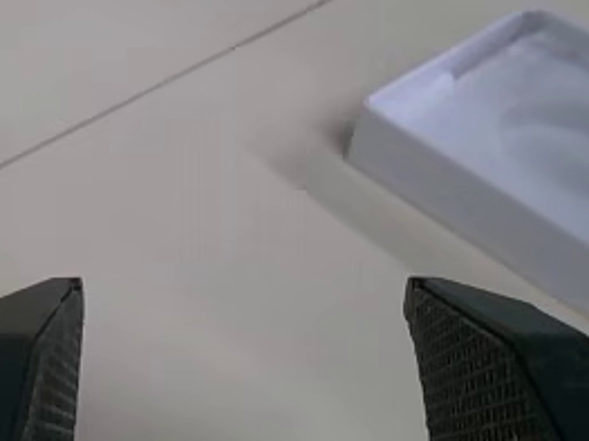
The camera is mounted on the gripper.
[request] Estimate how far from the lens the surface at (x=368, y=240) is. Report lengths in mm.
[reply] 233
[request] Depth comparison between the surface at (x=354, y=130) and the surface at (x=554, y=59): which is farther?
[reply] surface at (x=554, y=59)
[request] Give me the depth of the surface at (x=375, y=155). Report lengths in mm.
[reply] 250
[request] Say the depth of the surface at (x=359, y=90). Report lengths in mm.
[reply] 284
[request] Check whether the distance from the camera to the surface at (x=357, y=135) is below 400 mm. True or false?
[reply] True.
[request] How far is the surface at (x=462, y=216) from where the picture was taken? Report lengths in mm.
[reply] 240
